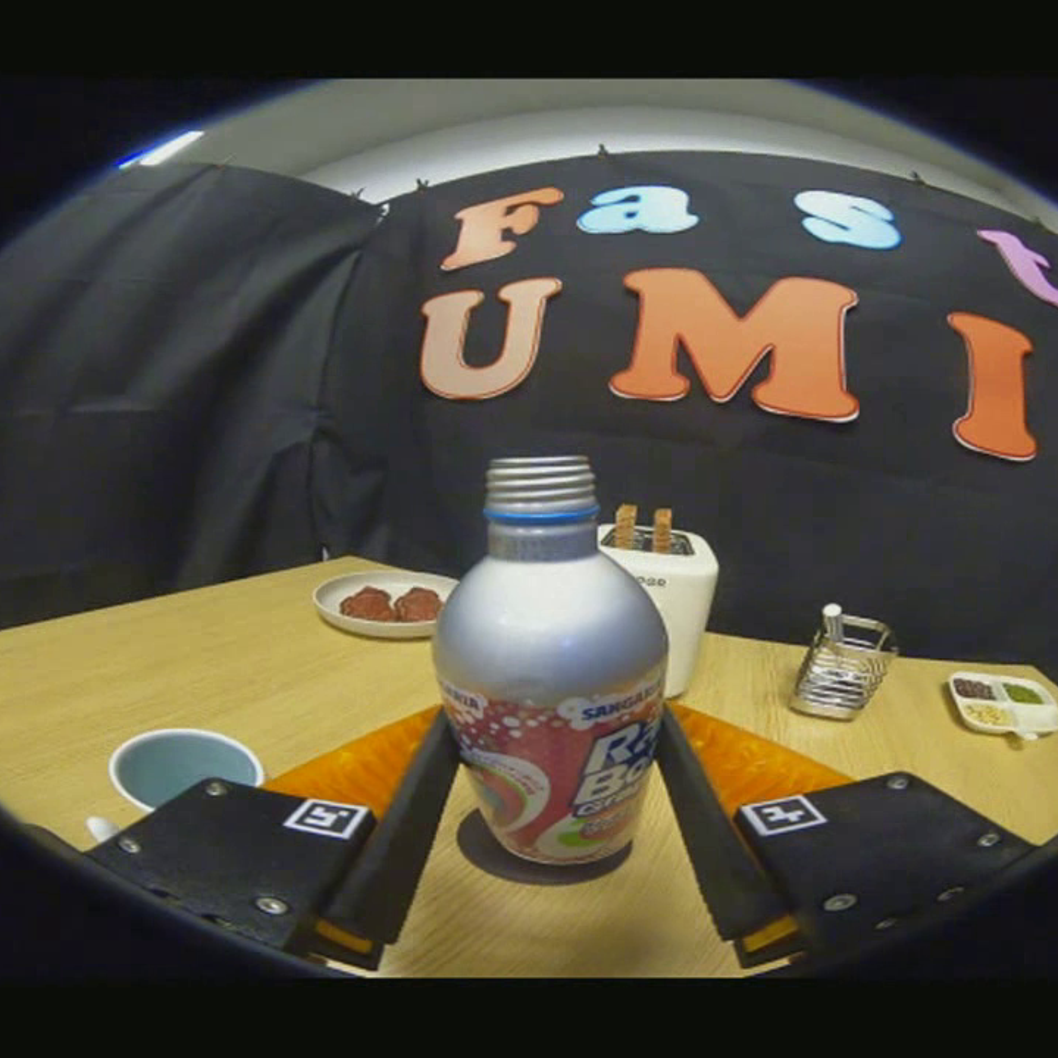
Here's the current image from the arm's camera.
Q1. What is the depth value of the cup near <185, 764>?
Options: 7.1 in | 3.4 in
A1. 7.1 in

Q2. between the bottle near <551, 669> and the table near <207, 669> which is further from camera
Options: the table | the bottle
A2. the table

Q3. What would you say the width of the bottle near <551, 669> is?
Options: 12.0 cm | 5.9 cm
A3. 5.9 cm

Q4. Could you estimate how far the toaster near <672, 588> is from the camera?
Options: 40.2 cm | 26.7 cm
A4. 40.2 cm

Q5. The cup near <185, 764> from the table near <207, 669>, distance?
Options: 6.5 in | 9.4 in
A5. 9.4 in

